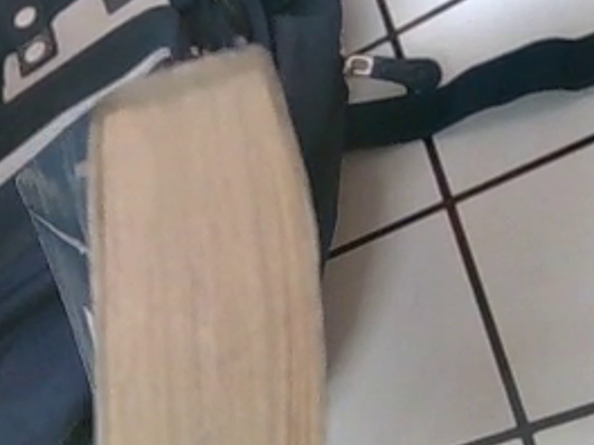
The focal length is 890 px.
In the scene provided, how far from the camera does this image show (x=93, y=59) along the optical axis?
445 millimetres

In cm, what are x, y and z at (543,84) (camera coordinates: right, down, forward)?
(9.6, -5.4, 37.3)

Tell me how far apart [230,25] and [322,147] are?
91 millimetres

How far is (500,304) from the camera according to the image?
13.37 inches

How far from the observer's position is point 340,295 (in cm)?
37.5

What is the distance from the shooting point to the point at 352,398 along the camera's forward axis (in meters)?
0.348

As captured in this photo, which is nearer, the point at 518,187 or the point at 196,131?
the point at 196,131

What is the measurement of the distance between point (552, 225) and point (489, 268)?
2.7cm

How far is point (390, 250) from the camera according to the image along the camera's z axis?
374 millimetres

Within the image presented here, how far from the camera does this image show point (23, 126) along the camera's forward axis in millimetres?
444

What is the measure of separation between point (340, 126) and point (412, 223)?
0.162ft

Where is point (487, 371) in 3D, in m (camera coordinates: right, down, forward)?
(0.068, 0.054, 0.329)

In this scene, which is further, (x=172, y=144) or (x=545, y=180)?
(x=545, y=180)

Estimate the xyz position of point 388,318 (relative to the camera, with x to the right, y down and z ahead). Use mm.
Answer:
(35, 38, 359)

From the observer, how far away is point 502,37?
39.9 centimetres

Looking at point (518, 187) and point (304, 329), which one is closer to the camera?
point (304, 329)

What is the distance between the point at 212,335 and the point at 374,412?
301mm

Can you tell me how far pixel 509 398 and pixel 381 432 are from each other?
4.9 cm

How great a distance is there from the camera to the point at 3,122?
1.497ft

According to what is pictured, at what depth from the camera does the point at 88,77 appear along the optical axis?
0.437 meters

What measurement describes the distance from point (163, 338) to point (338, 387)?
312mm
